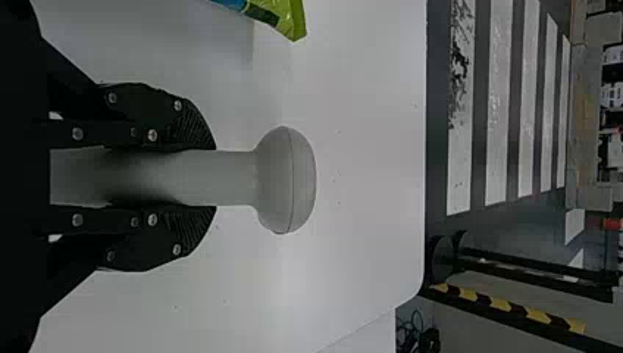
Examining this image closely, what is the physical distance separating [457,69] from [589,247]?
763.8cm

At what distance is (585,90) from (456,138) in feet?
16.12

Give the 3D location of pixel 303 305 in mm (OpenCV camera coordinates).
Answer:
(-15, 151, 370)

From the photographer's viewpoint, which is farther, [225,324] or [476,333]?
[476,333]

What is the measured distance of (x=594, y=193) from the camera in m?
5.01

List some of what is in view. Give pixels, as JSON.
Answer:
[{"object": "scanner", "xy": [287, 181]}]

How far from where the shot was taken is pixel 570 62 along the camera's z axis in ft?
16.35

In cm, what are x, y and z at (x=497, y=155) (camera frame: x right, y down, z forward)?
(166.7, -18.4, 292.7)

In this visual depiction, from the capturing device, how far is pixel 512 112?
315.6 cm

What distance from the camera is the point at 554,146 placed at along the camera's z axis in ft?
14.62

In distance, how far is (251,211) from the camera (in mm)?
319

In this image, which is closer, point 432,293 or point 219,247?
point 219,247

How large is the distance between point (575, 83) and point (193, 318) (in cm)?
672.8

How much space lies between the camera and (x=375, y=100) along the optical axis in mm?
445

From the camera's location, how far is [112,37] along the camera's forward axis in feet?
0.76

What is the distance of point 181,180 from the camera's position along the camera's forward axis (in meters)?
0.18

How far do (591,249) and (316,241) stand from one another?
9.67 meters
